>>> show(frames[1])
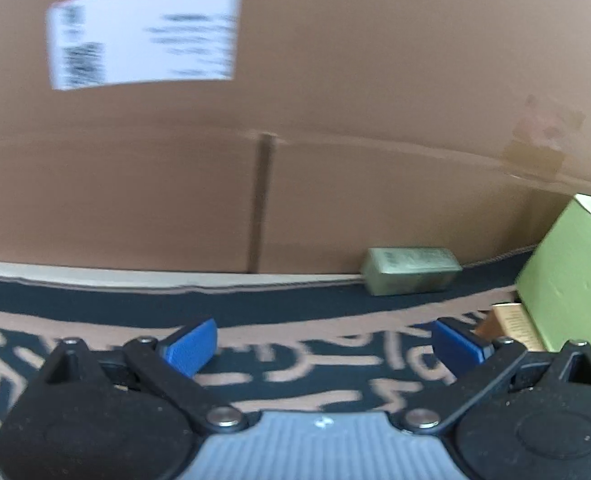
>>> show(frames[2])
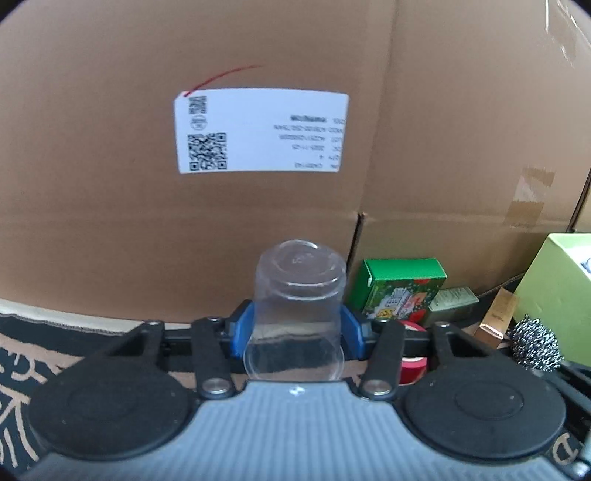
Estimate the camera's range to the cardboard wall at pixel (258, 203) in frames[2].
14.0 centimeters
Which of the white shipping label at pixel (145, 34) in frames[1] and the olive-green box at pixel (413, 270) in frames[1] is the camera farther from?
the olive-green box
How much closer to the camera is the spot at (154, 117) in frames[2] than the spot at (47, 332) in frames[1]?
6.5 centimeters
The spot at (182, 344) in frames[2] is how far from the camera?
8.5 centimeters
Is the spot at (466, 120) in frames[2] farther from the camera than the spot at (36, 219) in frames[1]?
no
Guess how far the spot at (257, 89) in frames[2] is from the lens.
10.8 centimeters
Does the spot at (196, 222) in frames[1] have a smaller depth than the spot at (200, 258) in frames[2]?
no
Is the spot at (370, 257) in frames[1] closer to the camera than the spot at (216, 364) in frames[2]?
no
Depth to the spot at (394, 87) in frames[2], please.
11.8 centimeters
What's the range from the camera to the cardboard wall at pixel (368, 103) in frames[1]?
16.7 centimeters
